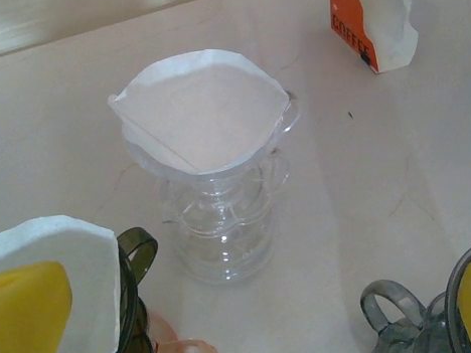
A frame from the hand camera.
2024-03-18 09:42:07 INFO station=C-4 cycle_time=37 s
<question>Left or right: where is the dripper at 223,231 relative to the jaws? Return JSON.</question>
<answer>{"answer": "left"}</answer>
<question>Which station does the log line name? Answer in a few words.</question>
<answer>Station C-4</answer>
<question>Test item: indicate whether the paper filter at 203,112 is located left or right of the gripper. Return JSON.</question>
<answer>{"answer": "left"}</answer>
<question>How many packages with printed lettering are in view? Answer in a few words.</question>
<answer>Just one package</answer>
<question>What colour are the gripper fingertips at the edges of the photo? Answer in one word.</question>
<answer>Yellow</answer>
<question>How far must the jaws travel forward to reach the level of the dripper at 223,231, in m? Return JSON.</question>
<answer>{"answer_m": 0.179}</answer>
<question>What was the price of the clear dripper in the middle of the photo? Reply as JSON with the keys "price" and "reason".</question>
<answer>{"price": null, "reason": "The photo can't show what the dripper cost."}</answer>
